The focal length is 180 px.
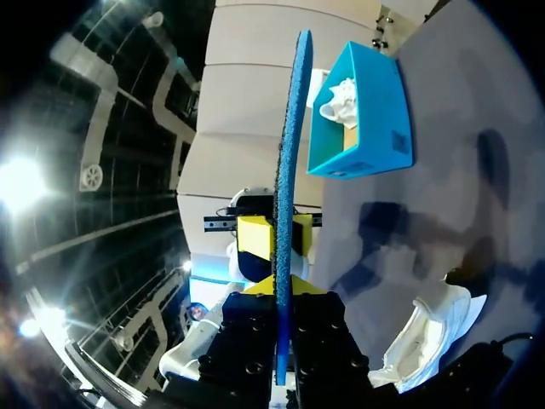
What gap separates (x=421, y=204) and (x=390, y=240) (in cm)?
11.9

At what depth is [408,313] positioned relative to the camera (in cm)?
24.4

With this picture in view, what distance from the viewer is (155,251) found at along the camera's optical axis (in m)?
4.000

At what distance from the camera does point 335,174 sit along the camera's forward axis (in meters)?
0.550

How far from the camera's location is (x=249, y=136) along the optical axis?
1.750 meters

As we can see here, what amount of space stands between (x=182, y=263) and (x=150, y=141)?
4.015 metres

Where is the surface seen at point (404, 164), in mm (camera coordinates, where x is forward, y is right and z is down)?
(301, 246, -94)

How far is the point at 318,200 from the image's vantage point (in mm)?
1665

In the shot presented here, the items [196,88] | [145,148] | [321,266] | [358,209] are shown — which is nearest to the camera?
[358,209]

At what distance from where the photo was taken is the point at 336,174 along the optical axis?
54.6 centimetres

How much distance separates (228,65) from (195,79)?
424.7 centimetres

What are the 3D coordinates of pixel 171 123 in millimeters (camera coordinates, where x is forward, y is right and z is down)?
(3946, -3234, -2473)

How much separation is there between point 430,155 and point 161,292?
618.3 centimetres

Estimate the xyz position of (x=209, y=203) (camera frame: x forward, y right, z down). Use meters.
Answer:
(1.559, -0.691, -0.059)

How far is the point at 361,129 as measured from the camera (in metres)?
0.269

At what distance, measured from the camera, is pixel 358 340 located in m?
0.376

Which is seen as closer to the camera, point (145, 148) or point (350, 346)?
point (350, 346)

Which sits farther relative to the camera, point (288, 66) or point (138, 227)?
point (138, 227)

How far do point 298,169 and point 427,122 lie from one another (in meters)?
1.496

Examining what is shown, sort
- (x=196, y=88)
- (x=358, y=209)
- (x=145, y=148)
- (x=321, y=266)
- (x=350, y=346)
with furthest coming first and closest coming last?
(x=196, y=88) → (x=145, y=148) → (x=321, y=266) → (x=358, y=209) → (x=350, y=346)

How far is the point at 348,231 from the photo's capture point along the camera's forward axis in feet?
1.877

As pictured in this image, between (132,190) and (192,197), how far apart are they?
3.299m

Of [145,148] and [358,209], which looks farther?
[145,148]
